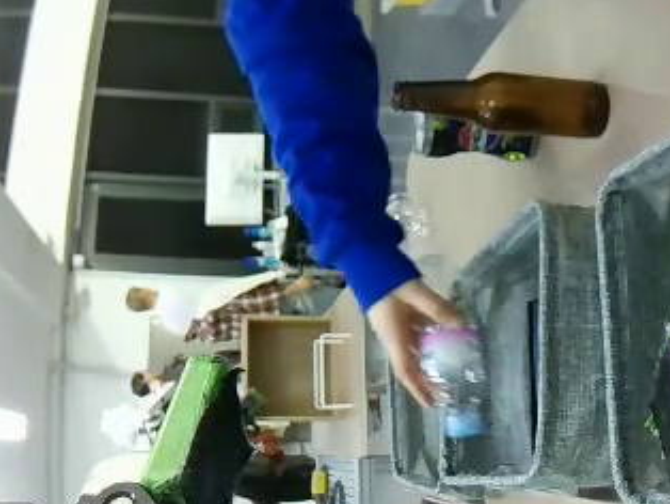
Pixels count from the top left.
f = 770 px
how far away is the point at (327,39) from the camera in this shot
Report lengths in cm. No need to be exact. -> about 71cm
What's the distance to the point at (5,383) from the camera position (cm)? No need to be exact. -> about 394cm
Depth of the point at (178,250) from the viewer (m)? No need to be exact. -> about 5.17m
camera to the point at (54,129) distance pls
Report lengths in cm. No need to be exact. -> about 475cm
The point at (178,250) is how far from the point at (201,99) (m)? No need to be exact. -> about 1.02m
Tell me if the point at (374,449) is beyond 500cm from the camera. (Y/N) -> N
